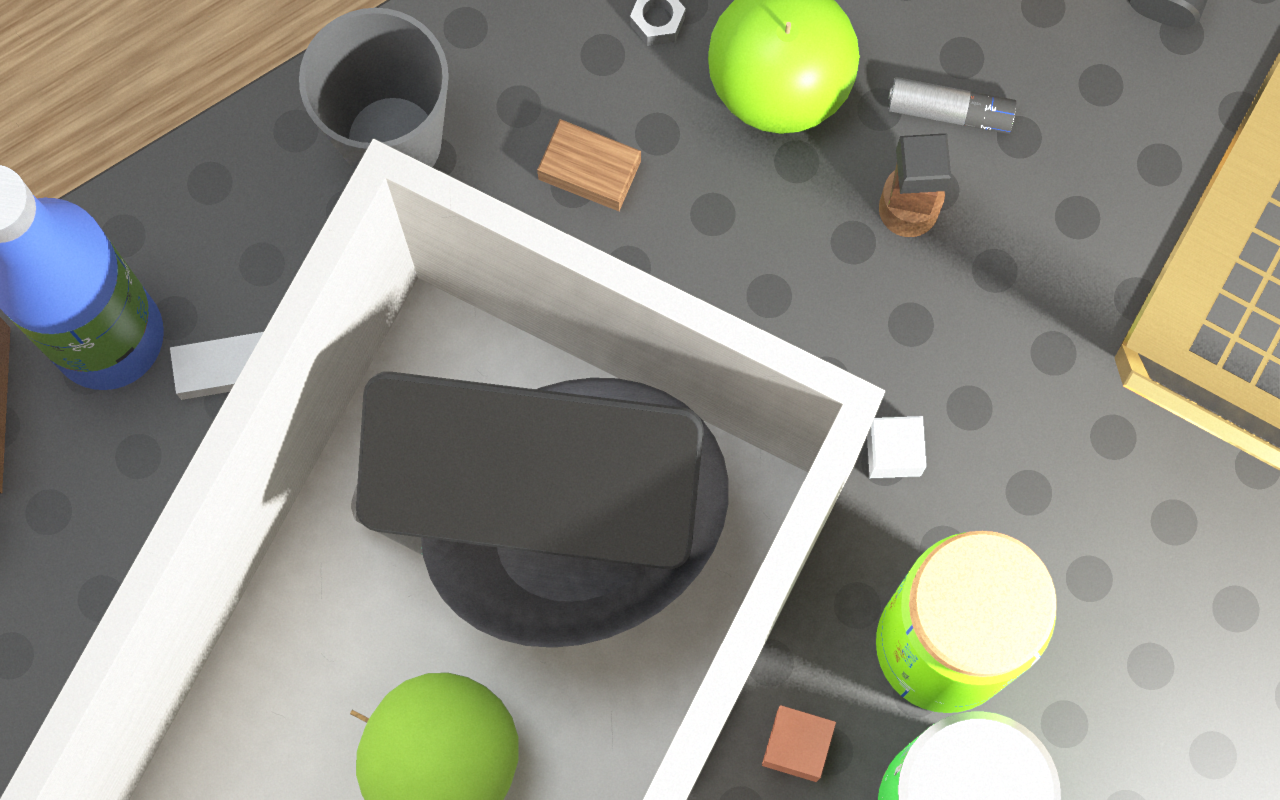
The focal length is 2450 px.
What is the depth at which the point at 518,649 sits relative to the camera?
1237 millimetres

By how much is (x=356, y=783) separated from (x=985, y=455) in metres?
0.360

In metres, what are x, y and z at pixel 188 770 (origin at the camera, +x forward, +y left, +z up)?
(1.223, 0.225, -0.185)

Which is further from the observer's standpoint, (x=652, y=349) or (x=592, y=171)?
(x=592, y=171)

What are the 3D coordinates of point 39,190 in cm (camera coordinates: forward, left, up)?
(199.0, 48.7, 17.0)

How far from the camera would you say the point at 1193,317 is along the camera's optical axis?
126.7cm

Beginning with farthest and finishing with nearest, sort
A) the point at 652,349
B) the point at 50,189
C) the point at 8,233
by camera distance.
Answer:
the point at 50,189 > the point at 652,349 > the point at 8,233

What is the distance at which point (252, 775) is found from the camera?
122.3cm

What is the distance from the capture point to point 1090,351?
1275mm

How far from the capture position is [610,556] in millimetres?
1139

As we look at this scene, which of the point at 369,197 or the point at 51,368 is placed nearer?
the point at 369,197

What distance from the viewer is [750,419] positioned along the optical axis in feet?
3.971

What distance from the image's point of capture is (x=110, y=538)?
1.253 metres

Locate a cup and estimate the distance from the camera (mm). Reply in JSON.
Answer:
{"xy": [376, 84], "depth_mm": 1286}

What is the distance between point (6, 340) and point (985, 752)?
543mm

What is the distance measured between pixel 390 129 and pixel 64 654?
1.050 ft

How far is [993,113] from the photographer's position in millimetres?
1286

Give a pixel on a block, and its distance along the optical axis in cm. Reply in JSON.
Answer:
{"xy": [923, 163], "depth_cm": 121.0}

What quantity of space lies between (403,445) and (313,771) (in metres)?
0.191
